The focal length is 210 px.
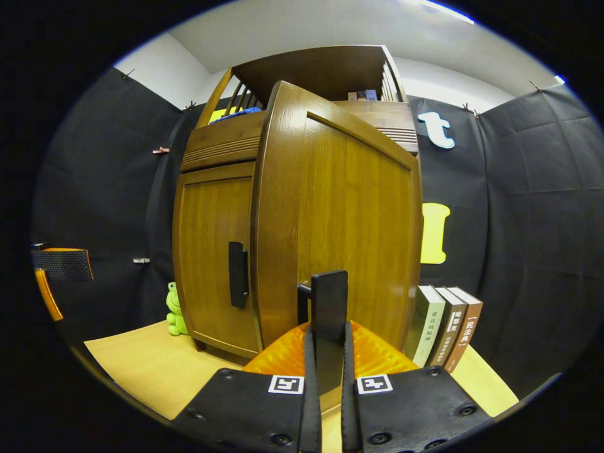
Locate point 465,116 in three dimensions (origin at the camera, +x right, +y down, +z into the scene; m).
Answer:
(0.934, -0.775, 0.725)

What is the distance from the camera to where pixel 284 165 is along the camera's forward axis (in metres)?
0.14

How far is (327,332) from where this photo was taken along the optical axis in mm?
109

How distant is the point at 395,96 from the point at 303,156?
53.1 centimetres

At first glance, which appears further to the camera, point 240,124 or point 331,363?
point 240,124

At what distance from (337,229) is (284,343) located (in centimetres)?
11.4

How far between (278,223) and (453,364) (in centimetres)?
60.7

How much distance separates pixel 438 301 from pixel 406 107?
0.49 metres

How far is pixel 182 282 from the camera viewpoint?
0.44 meters

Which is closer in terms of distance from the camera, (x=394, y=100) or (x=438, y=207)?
(x=394, y=100)

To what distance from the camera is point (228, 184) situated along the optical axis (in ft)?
1.34

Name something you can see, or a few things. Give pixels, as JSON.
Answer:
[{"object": "yellow wooden table", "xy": [138, 358]}]

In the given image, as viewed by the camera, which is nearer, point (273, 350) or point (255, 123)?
point (273, 350)

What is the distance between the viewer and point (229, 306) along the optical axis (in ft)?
1.33

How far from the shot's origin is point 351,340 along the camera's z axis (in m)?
0.10

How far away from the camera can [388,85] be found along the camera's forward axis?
0.46 m

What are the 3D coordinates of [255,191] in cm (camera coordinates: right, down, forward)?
(-3.1, -2.6, 12.8)

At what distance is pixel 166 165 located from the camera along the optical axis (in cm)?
95.7
